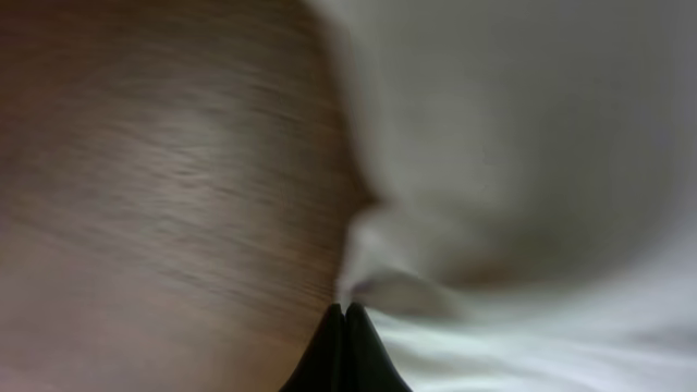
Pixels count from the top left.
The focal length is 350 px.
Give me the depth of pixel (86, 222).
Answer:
Approx. 5.0 inches
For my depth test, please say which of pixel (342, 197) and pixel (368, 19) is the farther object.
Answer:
Pixel (342, 197)
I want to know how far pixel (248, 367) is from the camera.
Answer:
Approx. 6.4 inches
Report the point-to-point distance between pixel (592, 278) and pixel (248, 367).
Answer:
Approx. 5.6 inches
